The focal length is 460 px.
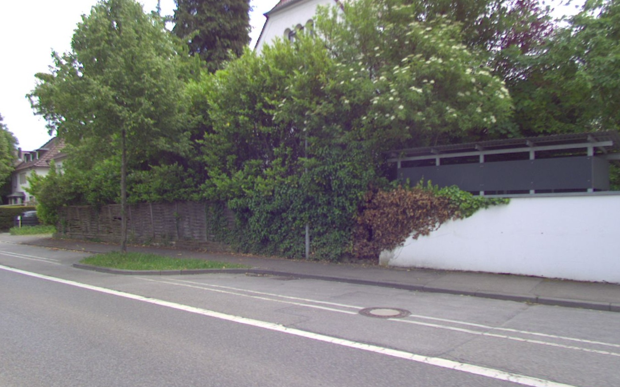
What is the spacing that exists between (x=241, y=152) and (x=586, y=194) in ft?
32.6

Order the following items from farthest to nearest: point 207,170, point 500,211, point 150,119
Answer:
point 207,170
point 150,119
point 500,211

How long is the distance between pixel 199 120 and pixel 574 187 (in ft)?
36.1

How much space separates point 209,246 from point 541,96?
11189 mm

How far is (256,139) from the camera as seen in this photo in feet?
51.4

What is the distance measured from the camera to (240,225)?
14610mm

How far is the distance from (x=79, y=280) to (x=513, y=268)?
9.64 meters

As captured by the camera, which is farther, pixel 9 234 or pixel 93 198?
pixel 9 234

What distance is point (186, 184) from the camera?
53.2 feet

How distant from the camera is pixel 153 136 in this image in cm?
1417

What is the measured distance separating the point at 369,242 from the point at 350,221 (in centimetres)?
72

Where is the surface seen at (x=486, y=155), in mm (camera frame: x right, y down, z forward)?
(4290, -885, 11377)

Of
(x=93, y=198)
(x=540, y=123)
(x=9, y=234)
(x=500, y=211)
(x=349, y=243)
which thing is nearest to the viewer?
(x=500, y=211)

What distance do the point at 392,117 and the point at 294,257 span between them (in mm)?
4772

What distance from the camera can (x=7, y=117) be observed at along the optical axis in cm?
5833

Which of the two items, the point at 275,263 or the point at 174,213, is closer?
the point at 275,263

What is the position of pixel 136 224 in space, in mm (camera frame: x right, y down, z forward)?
(-7342, 1295, 19163)

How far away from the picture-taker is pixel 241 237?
48.4 feet

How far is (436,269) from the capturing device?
10.4 meters

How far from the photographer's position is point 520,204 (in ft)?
30.6

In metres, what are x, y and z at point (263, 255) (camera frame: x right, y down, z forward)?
(-1.41, 1.82, 13.80)

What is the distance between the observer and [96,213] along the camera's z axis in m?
22.0

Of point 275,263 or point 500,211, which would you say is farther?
point 275,263
